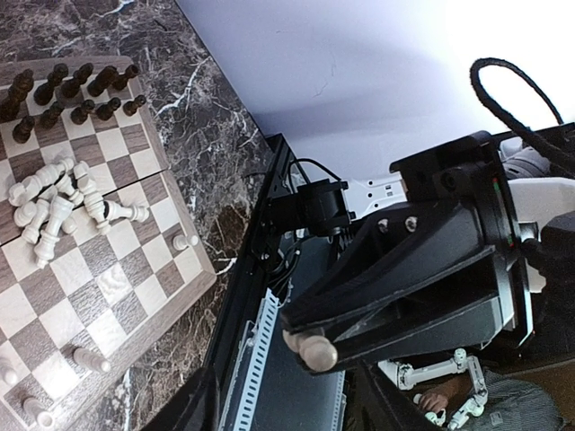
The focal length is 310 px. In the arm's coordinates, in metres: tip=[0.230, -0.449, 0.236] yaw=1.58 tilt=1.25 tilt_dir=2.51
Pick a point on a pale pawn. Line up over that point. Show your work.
Pale pawn: at (30, 233)
Spot straight below the gripper: (61, 344)
Gap right in the image ≈ -0.045 m
Gap up in the image ≈ 0.072 m
Image right, in the arm's axes = (cos(yaw), sin(yaw)) = (cos(1.58), sin(1.58)) = (-0.009, 1.000)
Image up, in the arm's axes = (-sin(yaw), cos(yaw)) = (-1.000, -0.009)
Move = gap right · image right + gap up · image up = -0.045 · (-0.009, 1.000) + 0.072 · (-1.000, -0.009) = (-0.072, -0.046) m
Target = tip + move = (0.230, -0.449) + (-0.072, -0.046) = (0.158, -0.495) m
Length of the move = √((-0.072)² + (-0.046)²) = 0.085 m
Already lined up (within 0.02 m)? 0.085 ≥ 0.02, so no
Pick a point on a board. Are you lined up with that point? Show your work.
Board: at (58, 309)
Spot straight below the gripper: (61, 344)
Gap right in the image ≈ -0.006 m
Gap up in the image ≈ 0.027 m
Image right, in the arm's axes = (cos(yaw), sin(yaw)) = (cos(1.58), sin(1.58)) = (-0.009, 1.000)
Image up, in the arm's axes = (-sin(yaw), cos(yaw)) = (-1.000, -0.009)
Move = gap right · image right + gap up · image up = -0.006 · (-0.009, 1.000) + 0.027 · (-1.000, -0.009) = (-0.027, -0.006) m
Target = tip + move = (0.230, -0.449) + (-0.027, -0.006) = (0.203, -0.455) m
Length of the move = √((-0.027)² + (-0.006)²) = 0.028 m
Lined up (within 0.02 m)? 0.028 ≥ 0.02, so no
